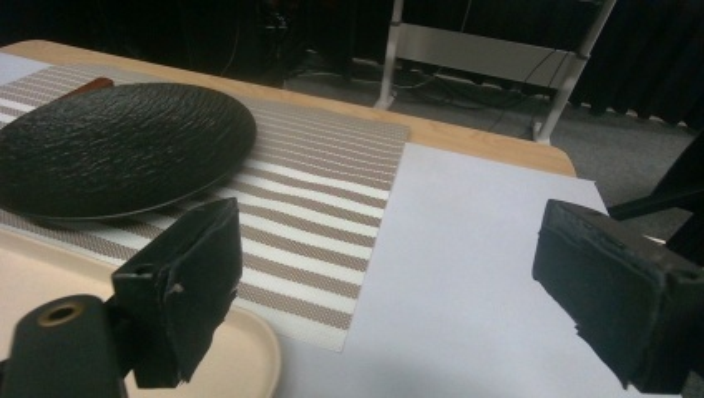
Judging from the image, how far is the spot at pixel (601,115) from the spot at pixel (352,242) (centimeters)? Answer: 213.1 centimeters.
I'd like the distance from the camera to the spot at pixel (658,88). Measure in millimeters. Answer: 1762 millimeters.
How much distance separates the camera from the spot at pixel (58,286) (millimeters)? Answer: 218 millimeters.
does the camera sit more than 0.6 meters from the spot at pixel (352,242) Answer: No.
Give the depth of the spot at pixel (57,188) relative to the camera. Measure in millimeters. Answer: 270 millimeters.
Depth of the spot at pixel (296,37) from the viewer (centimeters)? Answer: 194.2 centimeters.
